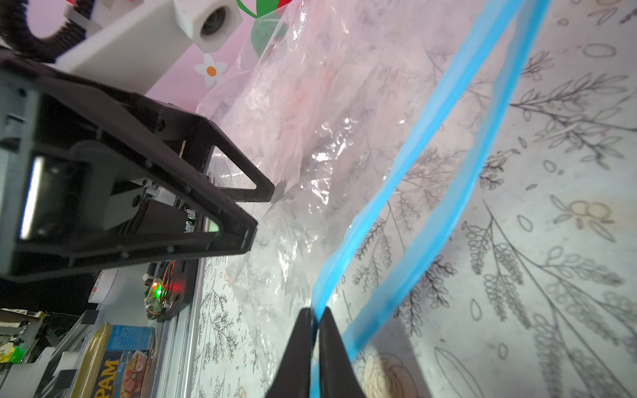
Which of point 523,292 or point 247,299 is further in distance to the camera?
point 247,299

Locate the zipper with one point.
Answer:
[396, 179]

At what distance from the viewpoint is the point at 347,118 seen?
0.186 m

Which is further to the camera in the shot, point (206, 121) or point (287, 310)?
point (206, 121)

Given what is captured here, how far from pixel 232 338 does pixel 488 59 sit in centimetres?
24.7

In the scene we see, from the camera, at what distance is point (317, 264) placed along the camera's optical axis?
15.0 cm

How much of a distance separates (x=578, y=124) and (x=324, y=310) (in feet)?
0.396

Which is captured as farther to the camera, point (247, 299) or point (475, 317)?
point (247, 299)

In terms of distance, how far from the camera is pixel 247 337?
0.554 feet

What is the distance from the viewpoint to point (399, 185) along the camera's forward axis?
0.131 meters

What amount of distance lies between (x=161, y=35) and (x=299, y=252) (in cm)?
14.5

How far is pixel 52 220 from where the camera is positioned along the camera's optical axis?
80 mm

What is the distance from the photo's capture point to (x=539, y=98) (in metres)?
0.099

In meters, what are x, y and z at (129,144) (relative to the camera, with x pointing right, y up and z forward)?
(-0.065, 0.016, 0.078)

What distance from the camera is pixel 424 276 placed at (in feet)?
0.340

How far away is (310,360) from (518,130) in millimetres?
123

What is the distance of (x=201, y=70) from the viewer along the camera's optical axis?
0.461 metres

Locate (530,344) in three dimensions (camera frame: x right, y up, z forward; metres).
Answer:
(0.072, -0.047, 0.075)
